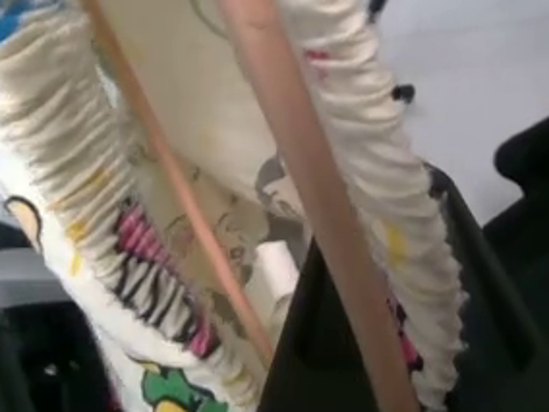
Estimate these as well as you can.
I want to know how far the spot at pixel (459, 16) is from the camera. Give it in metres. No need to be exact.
1.4 metres

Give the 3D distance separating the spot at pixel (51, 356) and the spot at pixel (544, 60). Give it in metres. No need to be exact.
1.2 metres

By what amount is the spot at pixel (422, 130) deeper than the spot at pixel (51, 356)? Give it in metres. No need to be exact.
0.4 metres

